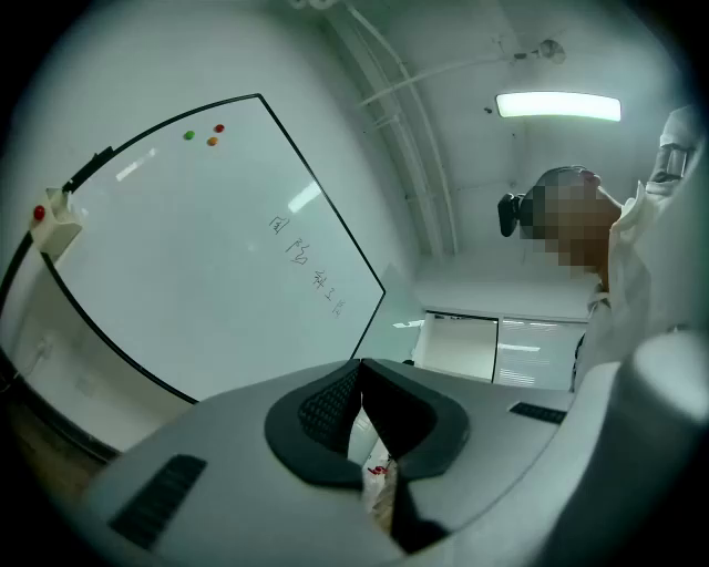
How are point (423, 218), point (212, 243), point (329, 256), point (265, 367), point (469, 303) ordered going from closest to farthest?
1. point (212, 243)
2. point (265, 367)
3. point (329, 256)
4. point (469, 303)
5. point (423, 218)

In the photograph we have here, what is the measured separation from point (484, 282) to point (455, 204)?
1157mm

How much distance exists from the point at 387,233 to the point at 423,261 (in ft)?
3.997

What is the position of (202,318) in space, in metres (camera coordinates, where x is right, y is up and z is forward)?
(-0.423, -0.110, 0.358)

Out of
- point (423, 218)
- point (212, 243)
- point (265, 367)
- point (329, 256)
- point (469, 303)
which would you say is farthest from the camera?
point (423, 218)

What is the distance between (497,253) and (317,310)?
9.036ft

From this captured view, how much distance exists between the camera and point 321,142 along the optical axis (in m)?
1.057

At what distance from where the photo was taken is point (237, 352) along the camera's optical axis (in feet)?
1.400

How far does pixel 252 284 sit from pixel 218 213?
9.31 inches

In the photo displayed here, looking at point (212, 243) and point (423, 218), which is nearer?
point (212, 243)

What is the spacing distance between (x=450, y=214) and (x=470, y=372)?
260.2cm

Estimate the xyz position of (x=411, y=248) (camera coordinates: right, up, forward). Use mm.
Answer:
(848, 460, 2448)

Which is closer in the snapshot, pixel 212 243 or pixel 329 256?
pixel 212 243

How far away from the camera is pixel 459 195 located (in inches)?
75.09

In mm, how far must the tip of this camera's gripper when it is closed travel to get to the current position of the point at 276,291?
504

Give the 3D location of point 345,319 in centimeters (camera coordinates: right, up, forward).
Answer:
(-5.1, -19.4, 77.7)

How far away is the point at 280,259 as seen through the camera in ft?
1.783

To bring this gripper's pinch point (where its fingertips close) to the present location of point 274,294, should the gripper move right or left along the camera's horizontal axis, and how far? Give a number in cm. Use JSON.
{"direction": "left", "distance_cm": 28.1}

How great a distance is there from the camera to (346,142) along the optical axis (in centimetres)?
126.4

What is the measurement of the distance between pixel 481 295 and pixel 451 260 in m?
0.776

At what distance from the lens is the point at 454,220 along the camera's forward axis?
2.211m

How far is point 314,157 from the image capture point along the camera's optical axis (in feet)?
3.327

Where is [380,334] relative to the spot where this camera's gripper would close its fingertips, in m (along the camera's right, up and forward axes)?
(0.200, -0.421, 1.246)

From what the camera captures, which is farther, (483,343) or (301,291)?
(483,343)

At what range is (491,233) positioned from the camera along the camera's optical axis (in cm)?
202.2

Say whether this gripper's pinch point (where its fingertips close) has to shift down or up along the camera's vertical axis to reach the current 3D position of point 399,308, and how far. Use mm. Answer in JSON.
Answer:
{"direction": "down", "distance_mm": 251}

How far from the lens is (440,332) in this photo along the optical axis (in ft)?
9.925
